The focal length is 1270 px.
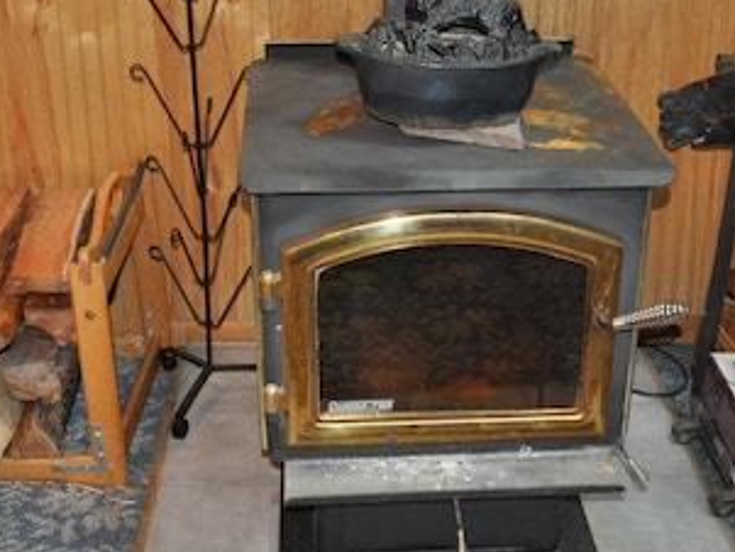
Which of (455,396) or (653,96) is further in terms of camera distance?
(653,96)

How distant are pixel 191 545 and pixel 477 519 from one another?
52cm

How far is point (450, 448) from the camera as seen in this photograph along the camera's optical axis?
2165 mm

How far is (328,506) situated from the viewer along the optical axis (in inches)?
88.3

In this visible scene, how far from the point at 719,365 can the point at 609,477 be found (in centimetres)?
54

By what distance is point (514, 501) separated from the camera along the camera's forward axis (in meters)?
2.29

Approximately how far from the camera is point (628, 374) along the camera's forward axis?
2.13m

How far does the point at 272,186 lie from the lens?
1.90 meters

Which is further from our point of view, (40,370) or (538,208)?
(40,370)

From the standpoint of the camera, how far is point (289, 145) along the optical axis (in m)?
2.02

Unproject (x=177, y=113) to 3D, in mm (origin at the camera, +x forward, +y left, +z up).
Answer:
(2710, 408, 349)

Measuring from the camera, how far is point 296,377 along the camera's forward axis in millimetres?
2083

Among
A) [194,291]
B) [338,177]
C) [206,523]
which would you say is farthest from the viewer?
[194,291]

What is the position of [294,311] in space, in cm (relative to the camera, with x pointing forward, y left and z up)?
(203, 12, -6)

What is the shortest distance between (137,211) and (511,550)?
3.50ft

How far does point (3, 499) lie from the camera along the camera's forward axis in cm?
248

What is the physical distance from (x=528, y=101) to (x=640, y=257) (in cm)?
34

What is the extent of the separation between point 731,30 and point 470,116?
917mm

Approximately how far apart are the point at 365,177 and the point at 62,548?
0.95 m

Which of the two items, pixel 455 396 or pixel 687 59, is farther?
pixel 687 59

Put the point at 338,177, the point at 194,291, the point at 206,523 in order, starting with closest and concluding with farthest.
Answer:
the point at 338,177, the point at 206,523, the point at 194,291

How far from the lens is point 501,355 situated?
2125 mm

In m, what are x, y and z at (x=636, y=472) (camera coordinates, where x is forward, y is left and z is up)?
(2.17, -0.46, -0.33)
